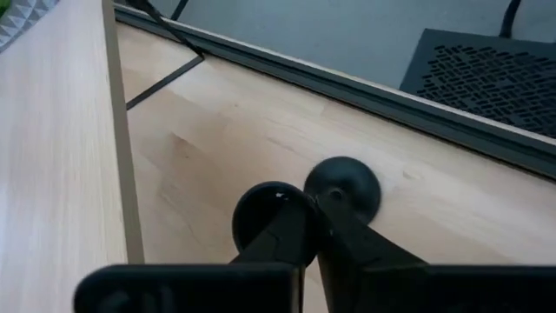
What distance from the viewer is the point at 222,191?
0.27 meters

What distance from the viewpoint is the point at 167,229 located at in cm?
28.4

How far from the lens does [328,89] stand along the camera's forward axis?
0.25 metres

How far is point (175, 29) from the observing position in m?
0.33

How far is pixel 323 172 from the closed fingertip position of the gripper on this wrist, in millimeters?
123

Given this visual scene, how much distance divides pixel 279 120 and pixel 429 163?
0.13m

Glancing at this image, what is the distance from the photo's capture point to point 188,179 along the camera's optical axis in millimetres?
285

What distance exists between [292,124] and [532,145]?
0.568 ft

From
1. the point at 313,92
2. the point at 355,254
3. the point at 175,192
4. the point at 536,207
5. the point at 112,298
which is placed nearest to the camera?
the point at 112,298

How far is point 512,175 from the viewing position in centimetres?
19.2

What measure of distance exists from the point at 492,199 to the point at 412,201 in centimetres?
5.1

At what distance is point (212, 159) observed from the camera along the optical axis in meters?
0.28

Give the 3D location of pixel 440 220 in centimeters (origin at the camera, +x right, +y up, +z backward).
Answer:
(11.7, -4.5, -20.3)

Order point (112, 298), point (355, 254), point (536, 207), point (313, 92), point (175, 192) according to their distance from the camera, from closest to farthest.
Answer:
point (112, 298), point (355, 254), point (536, 207), point (313, 92), point (175, 192)

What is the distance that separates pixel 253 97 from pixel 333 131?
0.286 ft

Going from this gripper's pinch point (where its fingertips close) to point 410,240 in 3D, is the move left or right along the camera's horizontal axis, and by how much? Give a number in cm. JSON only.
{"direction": "right", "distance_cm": 8.7}

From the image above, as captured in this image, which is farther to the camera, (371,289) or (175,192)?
(175,192)

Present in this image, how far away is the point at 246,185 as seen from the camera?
0.26 meters

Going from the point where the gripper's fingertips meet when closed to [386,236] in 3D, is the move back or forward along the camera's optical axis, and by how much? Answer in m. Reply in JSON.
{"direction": "forward", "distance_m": 0.106}

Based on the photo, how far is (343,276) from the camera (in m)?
0.07

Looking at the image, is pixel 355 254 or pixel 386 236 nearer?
pixel 355 254

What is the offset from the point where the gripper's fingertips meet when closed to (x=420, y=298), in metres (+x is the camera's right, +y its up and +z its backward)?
(0.007, 0.001, 0.074)

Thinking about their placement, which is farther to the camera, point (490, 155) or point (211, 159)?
point (211, 159)

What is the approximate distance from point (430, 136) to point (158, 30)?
0.32 m

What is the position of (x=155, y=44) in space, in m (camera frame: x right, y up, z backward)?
(-0.148, 0.135, -0.332)

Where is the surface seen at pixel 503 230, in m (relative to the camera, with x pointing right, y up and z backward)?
(0.151, -0.049, -0.188)
